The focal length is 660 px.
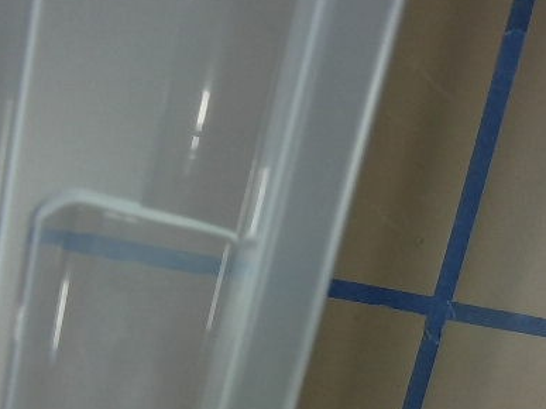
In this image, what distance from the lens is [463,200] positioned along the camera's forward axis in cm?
31.2

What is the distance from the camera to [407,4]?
29.4cm

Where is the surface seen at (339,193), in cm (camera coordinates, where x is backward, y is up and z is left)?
(-31.2, 0.5, -3.2)

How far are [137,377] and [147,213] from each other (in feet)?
0.279

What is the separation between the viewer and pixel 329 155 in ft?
1.010

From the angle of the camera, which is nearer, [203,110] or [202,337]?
[203,110]

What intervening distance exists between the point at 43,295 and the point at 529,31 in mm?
259

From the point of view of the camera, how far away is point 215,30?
0.296 m

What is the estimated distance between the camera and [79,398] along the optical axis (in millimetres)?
333

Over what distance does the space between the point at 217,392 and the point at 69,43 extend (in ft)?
0.593

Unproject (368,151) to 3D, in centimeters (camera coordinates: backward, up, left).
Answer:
(-30.7, 2.5, -4.5)

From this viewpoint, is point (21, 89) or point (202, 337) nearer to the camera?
point (21, 89)

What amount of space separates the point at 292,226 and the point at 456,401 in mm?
129

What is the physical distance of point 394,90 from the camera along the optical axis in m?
0.302

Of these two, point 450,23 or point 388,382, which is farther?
point 388,382

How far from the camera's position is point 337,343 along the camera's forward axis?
0.328 metres

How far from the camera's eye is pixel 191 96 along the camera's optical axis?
302 mm

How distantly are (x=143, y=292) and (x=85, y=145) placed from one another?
0.074 metres

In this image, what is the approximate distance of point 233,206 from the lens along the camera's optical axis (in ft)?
1.026

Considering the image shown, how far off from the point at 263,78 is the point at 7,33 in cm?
11.1

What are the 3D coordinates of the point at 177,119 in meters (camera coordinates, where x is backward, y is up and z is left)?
(-0.304, 0.039, 0.043)
